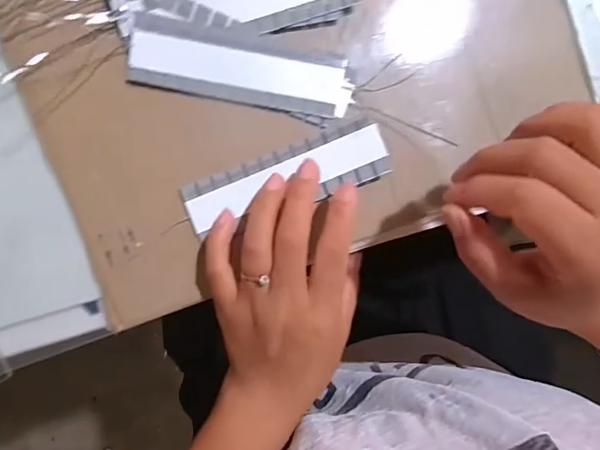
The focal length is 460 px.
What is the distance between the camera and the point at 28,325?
0.277 m

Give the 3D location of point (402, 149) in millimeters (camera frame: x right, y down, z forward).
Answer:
(64, -47, 301)

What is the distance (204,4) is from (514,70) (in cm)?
19.6

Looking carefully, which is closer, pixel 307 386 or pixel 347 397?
pixel 307 386

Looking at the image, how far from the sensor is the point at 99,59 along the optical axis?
0.910ft

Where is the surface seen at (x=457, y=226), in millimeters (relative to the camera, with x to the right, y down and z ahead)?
(76, 2, 232)

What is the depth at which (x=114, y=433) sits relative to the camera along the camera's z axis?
41.39 inches

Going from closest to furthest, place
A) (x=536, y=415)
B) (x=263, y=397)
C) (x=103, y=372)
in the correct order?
1. (x=536, y=415)
2. (x=263, y=397)
3. (x=103, y=372)

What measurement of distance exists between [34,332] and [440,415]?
0.253 m

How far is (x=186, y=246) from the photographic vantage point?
0.284m

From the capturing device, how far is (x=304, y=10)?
0.286 meters

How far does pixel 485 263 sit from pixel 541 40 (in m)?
0.167

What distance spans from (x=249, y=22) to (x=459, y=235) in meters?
0.176

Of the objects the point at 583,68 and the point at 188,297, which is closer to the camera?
the point at 188,297

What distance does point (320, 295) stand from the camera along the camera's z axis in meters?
0.263

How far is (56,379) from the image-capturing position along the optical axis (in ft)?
3.282

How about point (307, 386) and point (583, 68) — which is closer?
point (307, 386)

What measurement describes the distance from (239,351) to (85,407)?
3.153 feet

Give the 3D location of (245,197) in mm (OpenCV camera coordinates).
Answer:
(-35, -17, 286)

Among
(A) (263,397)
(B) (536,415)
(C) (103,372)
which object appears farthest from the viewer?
(C) (103,372)

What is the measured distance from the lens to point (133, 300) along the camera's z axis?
281 millimetres

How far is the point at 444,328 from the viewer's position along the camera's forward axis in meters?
0.459

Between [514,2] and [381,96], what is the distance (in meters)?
0.100
